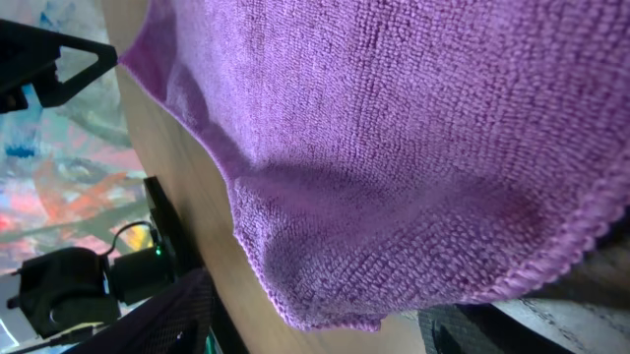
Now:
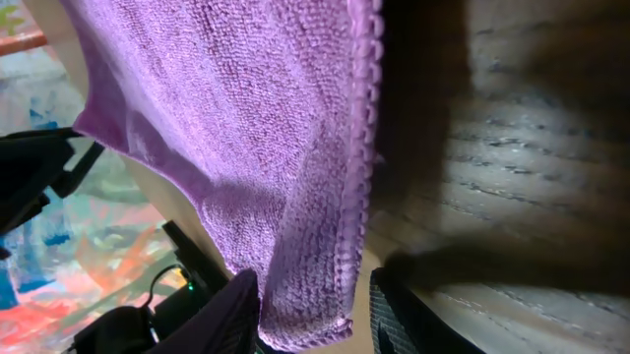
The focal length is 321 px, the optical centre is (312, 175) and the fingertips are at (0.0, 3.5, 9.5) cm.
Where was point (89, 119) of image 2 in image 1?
[135, 55]
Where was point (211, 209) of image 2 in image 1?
[244, 191]
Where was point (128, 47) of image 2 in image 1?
[224, 8]
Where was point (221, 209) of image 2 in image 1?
[259, 197]
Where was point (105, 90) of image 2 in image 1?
[160, 32]
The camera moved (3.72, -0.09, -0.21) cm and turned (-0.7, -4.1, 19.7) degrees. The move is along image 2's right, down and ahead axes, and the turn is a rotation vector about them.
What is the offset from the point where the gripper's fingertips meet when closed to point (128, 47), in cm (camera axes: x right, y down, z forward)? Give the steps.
Match in image 1: (224, 8)
Lens distortion: small
With the camera's turn undone = (224, 8) rotated by (0.7, 4.1, -19.7) degrees = (197, 42)
Parallax in x = 197 - 128 = 69 px
Pixels from centre = 197 - 312 = -115 px
Depth = (focal length × move right - pixels from centre × move ahead) / parallax = (321 × 3.72 - (-115) × (-0.21)) / 69 = (1194.12 - 24.15) / 69 = 1169.97 / 69 = 17.0 cm
Right of the camera ≈ -9.9 cm
Down from the camera ≈ -6.9 cm
From the fingertips = (right, down, depth) - fingertips = (-9.9, -6.9, 17.0) - (0.0, 3.5, 9.5) = (-9.9, -10.4, 7.5) cm
If I closed now, would that point be between the fingertips? no
